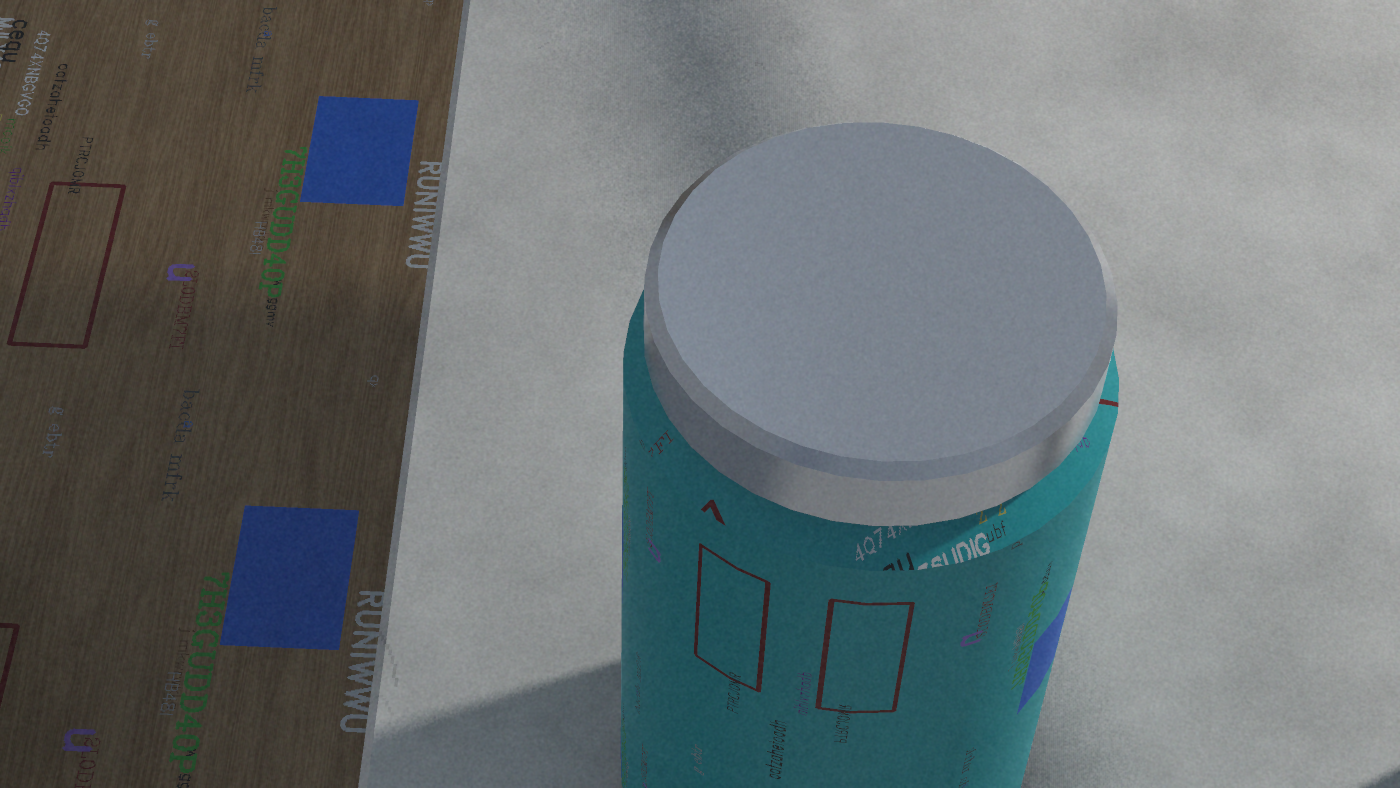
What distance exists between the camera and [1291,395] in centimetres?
55.4

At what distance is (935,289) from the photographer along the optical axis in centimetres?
37.3

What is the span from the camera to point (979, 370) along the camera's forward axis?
0.363 metres

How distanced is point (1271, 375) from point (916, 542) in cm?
21.7

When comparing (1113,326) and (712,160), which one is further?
(712,160)

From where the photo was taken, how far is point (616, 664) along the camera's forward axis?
1.656 feet

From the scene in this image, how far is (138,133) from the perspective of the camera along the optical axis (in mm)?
1550

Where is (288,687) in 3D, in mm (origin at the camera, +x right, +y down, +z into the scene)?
(-216, 154, 1302)

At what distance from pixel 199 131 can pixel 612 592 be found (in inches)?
43.22

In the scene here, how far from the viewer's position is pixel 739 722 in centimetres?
40.8

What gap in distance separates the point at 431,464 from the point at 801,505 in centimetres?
18.9

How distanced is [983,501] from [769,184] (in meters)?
0.062

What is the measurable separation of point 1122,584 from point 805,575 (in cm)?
16.9

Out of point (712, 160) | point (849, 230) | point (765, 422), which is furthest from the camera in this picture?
point (712, 160)

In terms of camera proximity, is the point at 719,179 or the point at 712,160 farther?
the point at 712,160

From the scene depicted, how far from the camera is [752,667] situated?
393 mm

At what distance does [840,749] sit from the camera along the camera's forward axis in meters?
0.405

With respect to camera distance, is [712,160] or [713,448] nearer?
[713,448]

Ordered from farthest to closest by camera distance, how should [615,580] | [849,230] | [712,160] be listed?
[712,160] > [615,580] > [849,230]

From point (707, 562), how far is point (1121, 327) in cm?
21.2

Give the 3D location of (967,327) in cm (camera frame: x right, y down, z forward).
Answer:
(4.0, -1.0, 36.8)

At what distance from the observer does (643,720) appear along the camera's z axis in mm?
438

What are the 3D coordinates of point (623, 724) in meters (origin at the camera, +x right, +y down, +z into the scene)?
(-0.014, 0.061, 0.461)
